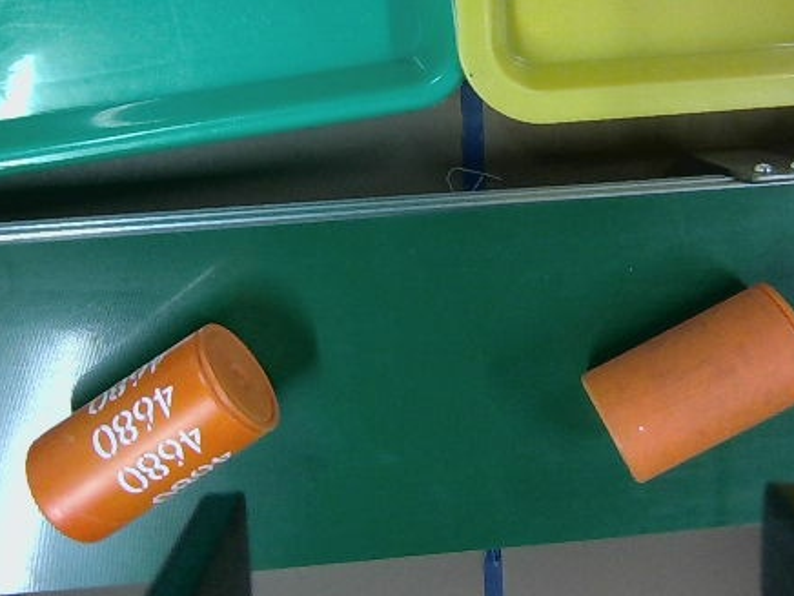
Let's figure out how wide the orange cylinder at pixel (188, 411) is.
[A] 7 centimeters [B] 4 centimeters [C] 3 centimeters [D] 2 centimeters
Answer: B
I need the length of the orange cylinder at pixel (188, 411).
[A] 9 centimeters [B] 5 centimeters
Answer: A
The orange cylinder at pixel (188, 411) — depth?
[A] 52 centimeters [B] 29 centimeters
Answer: B
